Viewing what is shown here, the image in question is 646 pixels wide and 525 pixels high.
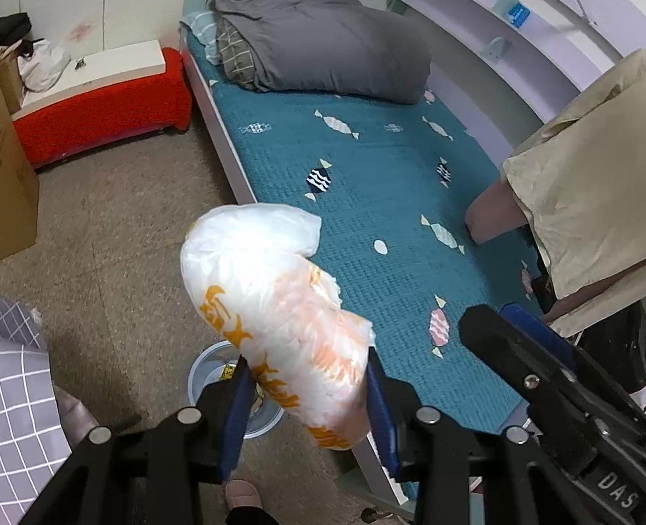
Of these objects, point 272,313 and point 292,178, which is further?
point 292,178

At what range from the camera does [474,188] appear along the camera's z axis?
1.103 m

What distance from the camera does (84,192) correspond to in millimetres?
976

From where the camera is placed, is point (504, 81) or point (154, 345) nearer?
point (154, 345)

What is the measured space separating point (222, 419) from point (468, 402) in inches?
30.25

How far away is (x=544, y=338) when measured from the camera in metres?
0.088

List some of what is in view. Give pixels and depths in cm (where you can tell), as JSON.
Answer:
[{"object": "teal bed", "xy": [378, 205], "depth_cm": 85.2}, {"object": "red bench", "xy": [105, 105], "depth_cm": 86.7}, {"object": "small pale-blue trash bin", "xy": [209, 374]}, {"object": "grey-checked table", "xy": [5, 396]}]

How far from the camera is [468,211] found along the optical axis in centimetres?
89.6

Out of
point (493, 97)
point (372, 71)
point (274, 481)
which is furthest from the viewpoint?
point (493, 97)

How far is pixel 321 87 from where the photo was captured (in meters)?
0.996

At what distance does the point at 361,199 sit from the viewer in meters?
0.840

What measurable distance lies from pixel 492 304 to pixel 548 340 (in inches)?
34.73

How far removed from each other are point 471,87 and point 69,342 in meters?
2.048

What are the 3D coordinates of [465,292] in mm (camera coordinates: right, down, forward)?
(415, 83, 820)

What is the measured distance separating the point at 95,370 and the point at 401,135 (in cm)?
136.7

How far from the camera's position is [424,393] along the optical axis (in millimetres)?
630

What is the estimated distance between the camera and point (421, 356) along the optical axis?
673 millimetres

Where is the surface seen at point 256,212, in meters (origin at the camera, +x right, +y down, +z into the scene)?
(-0.027, -0.021, 0.122)
